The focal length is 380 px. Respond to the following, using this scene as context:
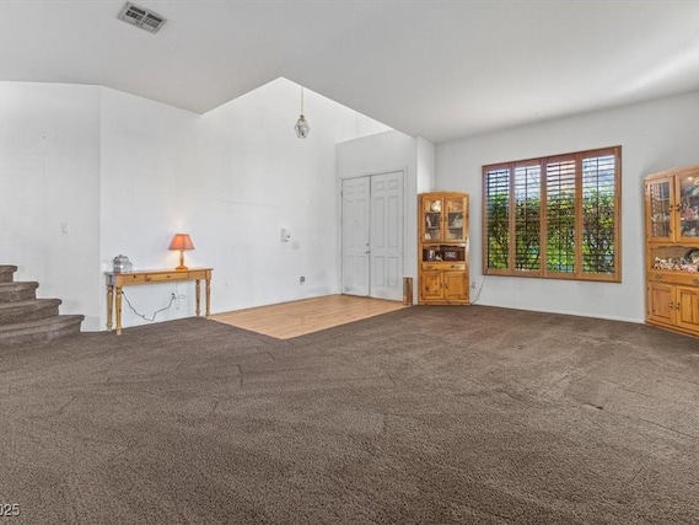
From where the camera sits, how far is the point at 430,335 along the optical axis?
4.50 m

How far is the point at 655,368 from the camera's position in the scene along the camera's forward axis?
132 inches

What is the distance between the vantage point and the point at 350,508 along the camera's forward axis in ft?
5.13

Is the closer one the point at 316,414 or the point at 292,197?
the point at 316,414

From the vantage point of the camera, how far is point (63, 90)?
15.2 feet

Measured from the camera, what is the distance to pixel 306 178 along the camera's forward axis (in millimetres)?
7300

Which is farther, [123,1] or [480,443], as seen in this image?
[123,1]

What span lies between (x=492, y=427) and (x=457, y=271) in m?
4.50

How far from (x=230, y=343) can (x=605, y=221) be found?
5340 mm

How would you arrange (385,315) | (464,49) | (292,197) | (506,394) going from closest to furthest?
(506,394) → (464,49) → (385,315) → (292,197)

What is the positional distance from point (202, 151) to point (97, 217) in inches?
68.3

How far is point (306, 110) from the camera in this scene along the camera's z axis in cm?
732

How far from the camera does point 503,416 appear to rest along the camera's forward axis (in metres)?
2.41

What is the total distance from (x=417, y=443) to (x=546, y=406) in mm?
1070

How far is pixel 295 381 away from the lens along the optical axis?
299cm

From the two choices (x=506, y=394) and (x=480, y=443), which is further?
(x=506, y=394)

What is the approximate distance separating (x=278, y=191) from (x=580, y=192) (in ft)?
15.9

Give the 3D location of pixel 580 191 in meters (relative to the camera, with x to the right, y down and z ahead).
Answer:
(3.42, -1.06, 5.65)

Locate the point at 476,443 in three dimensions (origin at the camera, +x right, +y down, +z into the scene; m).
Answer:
(0.70, 0.99, 2.09)

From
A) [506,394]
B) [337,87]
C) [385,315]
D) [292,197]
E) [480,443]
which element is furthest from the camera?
[292,197]

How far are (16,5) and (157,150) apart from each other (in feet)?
7.10

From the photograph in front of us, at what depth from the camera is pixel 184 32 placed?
344 cm

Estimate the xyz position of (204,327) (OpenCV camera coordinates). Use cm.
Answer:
(-187, 84, 484)
